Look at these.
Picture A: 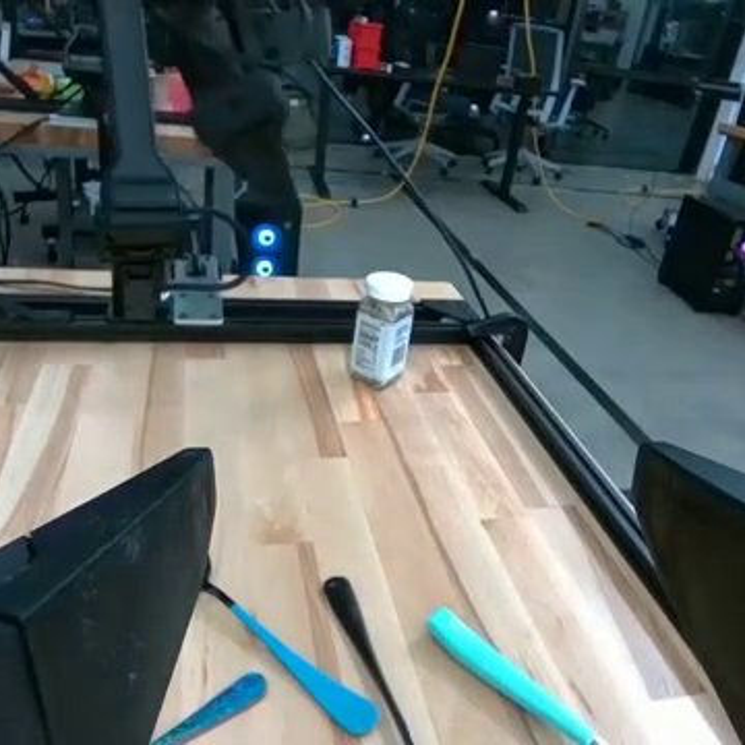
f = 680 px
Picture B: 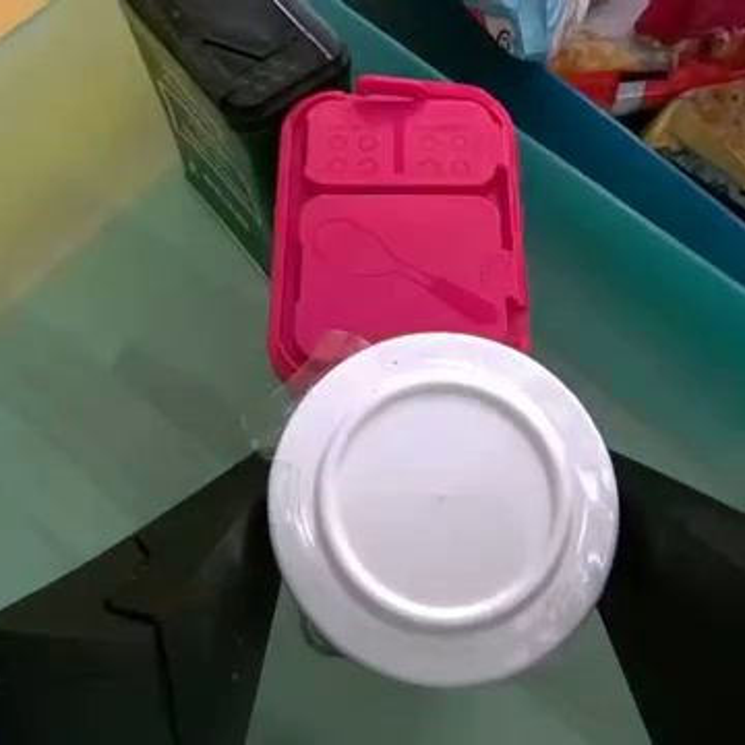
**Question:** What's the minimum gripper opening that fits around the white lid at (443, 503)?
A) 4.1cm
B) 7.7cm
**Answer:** A)

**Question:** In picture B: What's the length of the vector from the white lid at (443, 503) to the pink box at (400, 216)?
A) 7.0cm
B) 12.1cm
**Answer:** A)

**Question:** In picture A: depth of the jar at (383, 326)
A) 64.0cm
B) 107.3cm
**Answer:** A)

